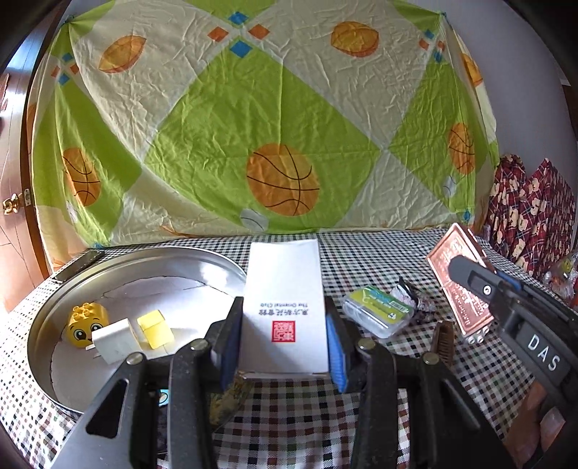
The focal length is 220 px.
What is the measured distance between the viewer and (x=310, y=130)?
1.347 feet

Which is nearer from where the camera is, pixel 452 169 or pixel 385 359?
pixel 385 359

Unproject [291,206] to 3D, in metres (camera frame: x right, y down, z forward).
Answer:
(0.019, -0.088, 0.475)

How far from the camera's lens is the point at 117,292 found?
263 millimetres

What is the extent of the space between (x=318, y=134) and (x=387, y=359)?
447 mm

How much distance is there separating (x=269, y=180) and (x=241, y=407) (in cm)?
40.3

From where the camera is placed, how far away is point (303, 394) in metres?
0.158

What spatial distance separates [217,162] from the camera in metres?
0.416

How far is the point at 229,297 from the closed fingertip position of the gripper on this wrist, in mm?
170

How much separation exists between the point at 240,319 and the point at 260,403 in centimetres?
10.7

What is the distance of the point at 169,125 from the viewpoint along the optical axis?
0.365 m

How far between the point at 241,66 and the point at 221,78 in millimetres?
50

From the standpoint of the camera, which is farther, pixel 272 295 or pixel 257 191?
pixel 257 191

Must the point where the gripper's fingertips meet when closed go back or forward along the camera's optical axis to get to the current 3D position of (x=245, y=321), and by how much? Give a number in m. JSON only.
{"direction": "back", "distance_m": 0.030}

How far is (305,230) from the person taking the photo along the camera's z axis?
516 mm

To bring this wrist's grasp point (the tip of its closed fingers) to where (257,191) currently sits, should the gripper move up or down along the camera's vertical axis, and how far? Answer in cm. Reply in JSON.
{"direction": "up", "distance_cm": 15.0}

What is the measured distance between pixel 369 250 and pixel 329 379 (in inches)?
12.40

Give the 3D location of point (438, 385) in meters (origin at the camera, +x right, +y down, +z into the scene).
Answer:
(0.052, 0.046, 0.049)

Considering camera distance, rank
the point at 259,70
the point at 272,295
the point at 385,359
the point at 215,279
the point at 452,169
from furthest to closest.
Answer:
the point at 452,169 > the point at 259,70 > the point at 215,279 > the point at 272,295 > the point at 385,359

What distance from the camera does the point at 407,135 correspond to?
0.431 metres

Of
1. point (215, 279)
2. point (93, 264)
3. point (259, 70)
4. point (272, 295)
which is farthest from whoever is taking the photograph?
point (93, 264)

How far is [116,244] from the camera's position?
1.449ft

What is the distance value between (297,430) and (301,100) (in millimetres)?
513

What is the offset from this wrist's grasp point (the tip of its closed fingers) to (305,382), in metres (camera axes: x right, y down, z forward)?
(0.021, 0.086, 0.039)

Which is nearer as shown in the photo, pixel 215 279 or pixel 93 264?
pixel 215 279

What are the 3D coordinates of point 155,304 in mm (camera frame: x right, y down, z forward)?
(-175, 80, 263)

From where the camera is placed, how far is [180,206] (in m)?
0.460
